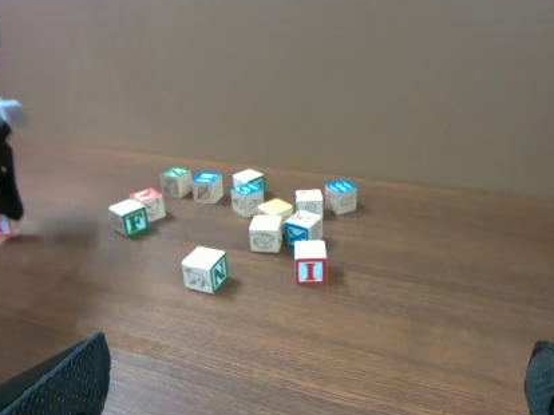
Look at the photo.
1. What advance is still needed to bring the fingertips level with the pale apple-marked cube at pixel (266, 225)? Answer in centimetres.
33.2cm more.
2. From the tips of the fingers, how far is it to the green-edged neighbour cube at pixel (130, 222)? Answer in centimetres.
My estimate: 45.0cm.
3. For alignment with the pale apple-marked cube at pixel (266, 225), is a rightward move of the end effector required?
Nope.
